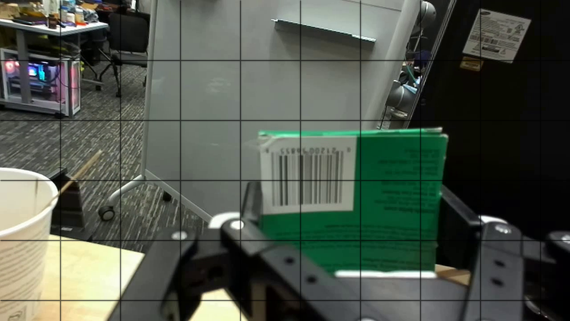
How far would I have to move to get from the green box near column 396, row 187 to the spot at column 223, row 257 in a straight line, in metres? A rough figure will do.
0.08
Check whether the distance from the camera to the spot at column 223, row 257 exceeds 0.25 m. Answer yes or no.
no
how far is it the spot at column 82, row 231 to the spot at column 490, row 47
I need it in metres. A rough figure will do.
1.94
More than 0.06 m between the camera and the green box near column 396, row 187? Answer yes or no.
yes
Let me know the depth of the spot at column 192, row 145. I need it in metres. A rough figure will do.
1.61
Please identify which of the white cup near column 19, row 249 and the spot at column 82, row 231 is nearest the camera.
white cup near column 19, row 249
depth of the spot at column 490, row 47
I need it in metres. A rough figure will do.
0.58
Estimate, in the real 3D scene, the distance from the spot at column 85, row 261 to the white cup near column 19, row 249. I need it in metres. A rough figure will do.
0.13
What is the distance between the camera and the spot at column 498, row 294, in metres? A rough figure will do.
0.08
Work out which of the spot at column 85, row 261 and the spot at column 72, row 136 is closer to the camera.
spot at column 85, row 261
